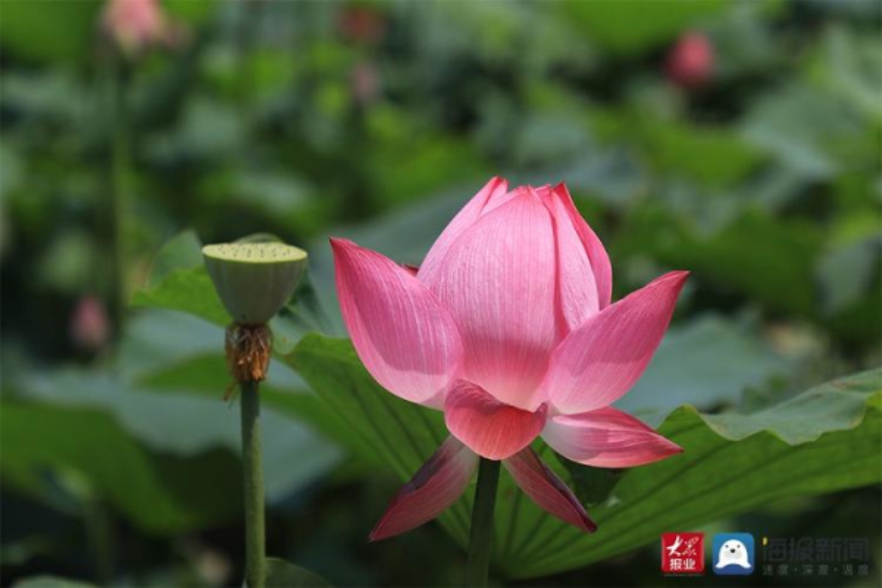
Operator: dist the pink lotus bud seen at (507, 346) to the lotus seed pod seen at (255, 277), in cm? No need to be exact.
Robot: The pink lotus bud seen at (507, 346) and the lotus seed pod seen at (255, 277) sit about 11 cm from each other.
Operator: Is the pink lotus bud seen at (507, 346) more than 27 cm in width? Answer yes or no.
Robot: no
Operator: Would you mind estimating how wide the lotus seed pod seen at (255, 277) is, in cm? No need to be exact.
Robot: For the lotus seed pod seen at (255, 277), the width is 4 cm.
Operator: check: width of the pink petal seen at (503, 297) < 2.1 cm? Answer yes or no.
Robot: no
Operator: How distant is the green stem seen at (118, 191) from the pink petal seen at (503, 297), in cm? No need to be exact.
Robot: As the crow flies, the pink petal seen at (503, 297) to the green stem seen at (118, 191) is 122 cm.
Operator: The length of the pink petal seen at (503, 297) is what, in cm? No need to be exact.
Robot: The longest visible dimension of the pink petal seen at (503, 297) is 9 cm.
